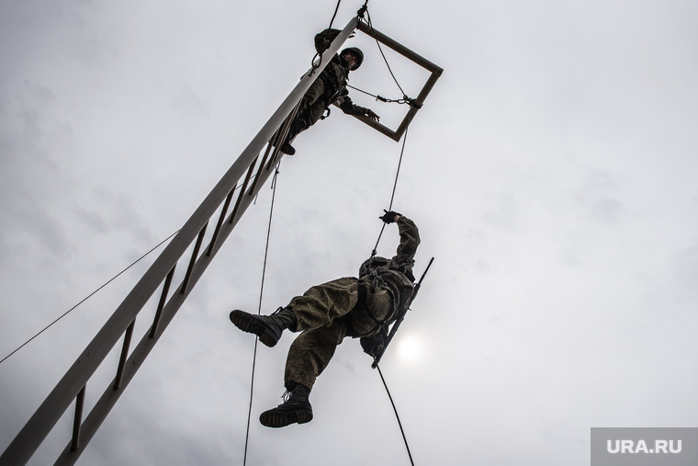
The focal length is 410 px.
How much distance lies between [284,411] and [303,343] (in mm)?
966

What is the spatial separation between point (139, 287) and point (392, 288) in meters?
2.95

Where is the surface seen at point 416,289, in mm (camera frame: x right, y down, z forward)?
(884, 745, 5391)

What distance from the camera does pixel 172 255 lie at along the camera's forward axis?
2195 millimetres

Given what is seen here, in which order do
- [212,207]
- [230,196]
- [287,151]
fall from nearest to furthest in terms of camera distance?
1. [212,207]
2. [230,196]
3. [287,151]

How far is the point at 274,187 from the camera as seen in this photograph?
5426 millimetres

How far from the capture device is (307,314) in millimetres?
3301

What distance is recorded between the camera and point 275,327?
2.89 metres

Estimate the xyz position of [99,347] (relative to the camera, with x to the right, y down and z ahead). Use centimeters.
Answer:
(-110, 51, 182)

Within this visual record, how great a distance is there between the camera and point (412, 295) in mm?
5281

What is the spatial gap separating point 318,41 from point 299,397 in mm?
4322

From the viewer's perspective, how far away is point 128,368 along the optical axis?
2678 mm

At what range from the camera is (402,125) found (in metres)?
6.59

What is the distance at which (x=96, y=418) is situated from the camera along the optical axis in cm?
243

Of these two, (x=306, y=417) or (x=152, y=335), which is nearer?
(x=152, y=335)

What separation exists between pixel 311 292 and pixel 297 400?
916 millimetres

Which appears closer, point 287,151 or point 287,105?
point 287,105

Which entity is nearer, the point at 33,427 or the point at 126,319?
the point at 33,427

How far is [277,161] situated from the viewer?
436 centimetres

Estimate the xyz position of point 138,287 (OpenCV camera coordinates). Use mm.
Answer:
(-1042, 268, 2035)

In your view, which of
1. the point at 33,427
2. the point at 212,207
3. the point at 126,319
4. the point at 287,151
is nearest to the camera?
the point at 33,427

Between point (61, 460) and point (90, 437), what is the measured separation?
27cm

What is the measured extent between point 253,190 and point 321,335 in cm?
164
